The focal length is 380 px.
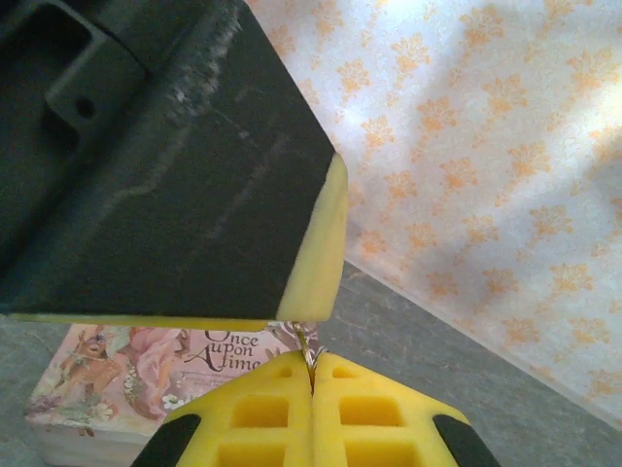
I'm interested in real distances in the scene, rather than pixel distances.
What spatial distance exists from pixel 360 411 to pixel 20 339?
0.486m

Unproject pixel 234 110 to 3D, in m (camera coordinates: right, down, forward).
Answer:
(-0.012, -0.018, 0.057)

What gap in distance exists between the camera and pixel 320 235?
0.252ft

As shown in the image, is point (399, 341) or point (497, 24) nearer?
point (497, 24)

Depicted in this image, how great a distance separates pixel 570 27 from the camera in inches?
17.72

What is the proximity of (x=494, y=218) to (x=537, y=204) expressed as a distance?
0.203ft

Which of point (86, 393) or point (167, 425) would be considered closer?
point (167, 425)

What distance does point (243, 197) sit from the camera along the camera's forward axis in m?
0.061

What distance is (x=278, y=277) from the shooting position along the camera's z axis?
0.230ft

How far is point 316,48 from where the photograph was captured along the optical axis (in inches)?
23.90

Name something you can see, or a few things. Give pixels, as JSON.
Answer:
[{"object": "key", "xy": [309, 352]}]

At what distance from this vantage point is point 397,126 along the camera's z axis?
23.41 inches

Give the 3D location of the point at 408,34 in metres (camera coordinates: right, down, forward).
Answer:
(0.133, -0.278, 0.536)

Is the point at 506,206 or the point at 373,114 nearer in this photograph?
the point at 506,206

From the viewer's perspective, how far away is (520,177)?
0.538 m

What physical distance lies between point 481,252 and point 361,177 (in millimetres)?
232

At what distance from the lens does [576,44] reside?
453mm

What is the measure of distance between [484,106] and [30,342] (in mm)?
634
